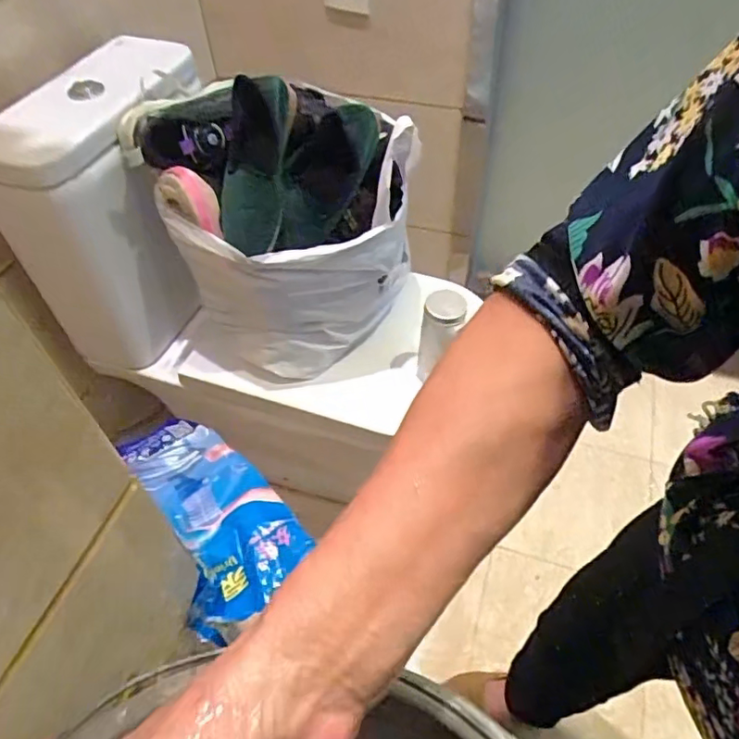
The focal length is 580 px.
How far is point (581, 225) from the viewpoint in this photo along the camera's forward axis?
25.5cm

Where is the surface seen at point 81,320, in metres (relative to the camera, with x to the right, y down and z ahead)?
(-0.468, -0.079, 0.934)

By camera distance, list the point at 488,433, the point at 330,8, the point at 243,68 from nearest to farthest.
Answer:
the point at 488,433 → the point at 330,8 → the point at 243,68

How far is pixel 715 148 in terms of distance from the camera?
0.643ft

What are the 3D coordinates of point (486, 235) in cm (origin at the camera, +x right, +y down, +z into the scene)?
(34.9, -39.9, 171.6)

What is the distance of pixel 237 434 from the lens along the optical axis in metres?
1.178

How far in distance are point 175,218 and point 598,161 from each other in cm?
141.2

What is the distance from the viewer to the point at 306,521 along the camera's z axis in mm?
1400

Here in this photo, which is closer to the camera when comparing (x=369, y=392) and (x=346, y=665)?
(x=346, y=665)

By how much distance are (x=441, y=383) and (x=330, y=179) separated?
1.871ft

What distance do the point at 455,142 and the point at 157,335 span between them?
2.655ft

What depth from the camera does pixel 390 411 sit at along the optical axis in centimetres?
86.3

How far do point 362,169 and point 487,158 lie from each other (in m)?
0.834

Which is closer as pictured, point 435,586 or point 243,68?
point 435,586

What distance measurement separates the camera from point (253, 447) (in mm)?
1200

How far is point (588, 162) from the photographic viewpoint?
168.8cm

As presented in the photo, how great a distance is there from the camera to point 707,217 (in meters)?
0.199

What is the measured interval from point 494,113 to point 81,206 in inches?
37.76

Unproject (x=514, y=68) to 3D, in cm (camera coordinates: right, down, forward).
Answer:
(30.7, -63.8, 122.0)

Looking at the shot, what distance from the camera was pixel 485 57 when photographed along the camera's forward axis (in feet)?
3.749

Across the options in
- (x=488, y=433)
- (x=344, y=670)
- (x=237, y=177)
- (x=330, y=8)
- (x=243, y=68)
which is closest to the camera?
(x=344, y=670)

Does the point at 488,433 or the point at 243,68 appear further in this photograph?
the point at 243,68

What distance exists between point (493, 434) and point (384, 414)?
62.4 centimetres
